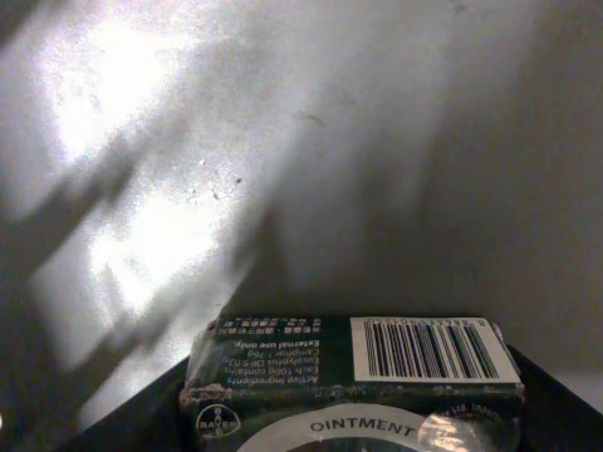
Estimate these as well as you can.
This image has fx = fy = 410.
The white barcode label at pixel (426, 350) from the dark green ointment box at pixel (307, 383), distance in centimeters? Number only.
2.3
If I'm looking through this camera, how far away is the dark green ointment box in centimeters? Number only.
6.7
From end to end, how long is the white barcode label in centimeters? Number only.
2.8
